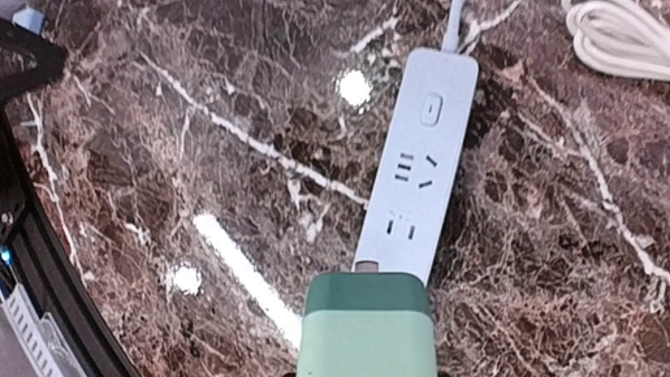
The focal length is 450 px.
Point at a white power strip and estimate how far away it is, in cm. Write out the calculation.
Location: (423, 146)
Edge pixels: (382, 155), (454, 173)
Size in the image = √((454 - 382)² + (173 - 155)²) = 74 px
Real size ≈ 4.3 cm
Depth = focal length · real size / size in the image = 450 · 4.3 / 74 = 26.1 cm
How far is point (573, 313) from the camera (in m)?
0.24
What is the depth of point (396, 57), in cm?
29.6
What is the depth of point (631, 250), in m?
0.24
